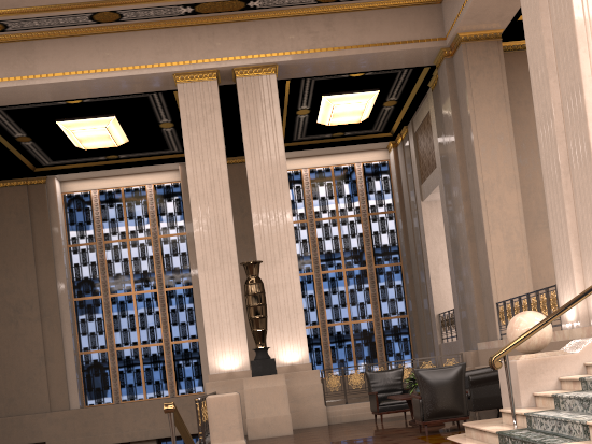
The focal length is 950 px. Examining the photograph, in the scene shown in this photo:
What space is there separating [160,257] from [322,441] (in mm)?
12090

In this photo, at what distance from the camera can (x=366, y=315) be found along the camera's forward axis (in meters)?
23.8

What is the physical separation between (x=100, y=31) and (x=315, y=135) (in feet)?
24.2

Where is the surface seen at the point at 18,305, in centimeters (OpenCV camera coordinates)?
(-663, 202, 2283)

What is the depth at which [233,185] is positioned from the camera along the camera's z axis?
77.1 ft

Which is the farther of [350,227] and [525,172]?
[350,227]

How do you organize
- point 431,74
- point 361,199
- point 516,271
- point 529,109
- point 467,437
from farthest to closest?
point 361,199 > point 431,74 > point 529,109 > point 516,271 > point 467,437

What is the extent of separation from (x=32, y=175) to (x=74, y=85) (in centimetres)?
684

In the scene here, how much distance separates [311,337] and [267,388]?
911 cm

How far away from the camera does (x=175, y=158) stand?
76.6 feet

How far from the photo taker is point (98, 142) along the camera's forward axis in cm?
2065

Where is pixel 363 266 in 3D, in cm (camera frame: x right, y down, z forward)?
(170, 112, 2396)

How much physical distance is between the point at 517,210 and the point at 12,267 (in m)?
12.7

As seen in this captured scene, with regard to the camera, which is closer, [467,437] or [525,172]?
[467,437]

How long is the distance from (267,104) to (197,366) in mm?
8777

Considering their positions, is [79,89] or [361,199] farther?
[361,199]

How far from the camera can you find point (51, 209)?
2332cm

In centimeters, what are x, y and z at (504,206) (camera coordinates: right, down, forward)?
(352, -25, 1605)

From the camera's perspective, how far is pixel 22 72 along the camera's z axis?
1668 centimetres

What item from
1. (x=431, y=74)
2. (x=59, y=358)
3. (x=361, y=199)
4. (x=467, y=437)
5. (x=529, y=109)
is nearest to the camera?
(x=467, y=437)

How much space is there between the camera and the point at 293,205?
950 inches

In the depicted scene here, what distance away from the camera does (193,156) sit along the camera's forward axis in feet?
54.9

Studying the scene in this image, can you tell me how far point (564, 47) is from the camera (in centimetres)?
1092
